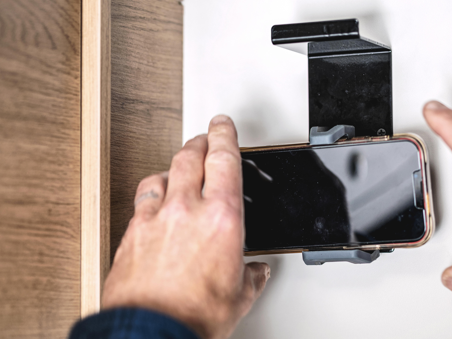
**Question:** Report the depth value at the phone case seen at <368, 140>. Use inches. Just the number.
**Answer:** 14.6

**Question:** Please verify whether the lens is less than 6.4 in from the gray plastic clamp seen at <339, 256>. Return a boolean.
**Answer:** false

**Question:** How far off is the phone holder seen at <342, 94> from the gray plastic clamp seen at <339, 256>, in inches? Just the number.
**Answer:** 4.8

**Question:** How far back from the lens is the spot at <66, 95>, in inches? Just the number.
**Answer:** 14.5

**Question:** what depth is the smartphone seen at <337, 195> at
Use inches. Just the number.
**Answer:** 14.8

